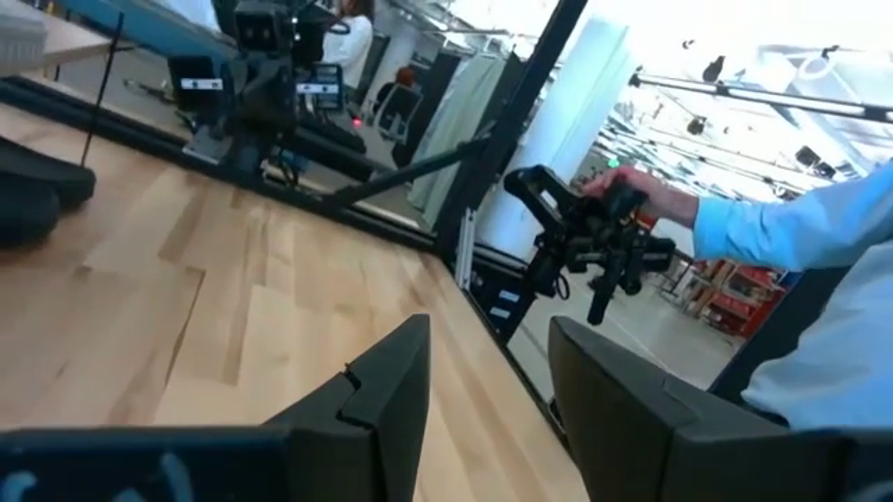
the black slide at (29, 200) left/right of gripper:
Left
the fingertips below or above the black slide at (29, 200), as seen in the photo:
Below
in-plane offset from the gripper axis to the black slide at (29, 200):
Left by 33.4 cm / down by 2.2 cm
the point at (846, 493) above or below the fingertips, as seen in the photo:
Below
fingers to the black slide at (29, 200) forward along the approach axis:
24.0 cm
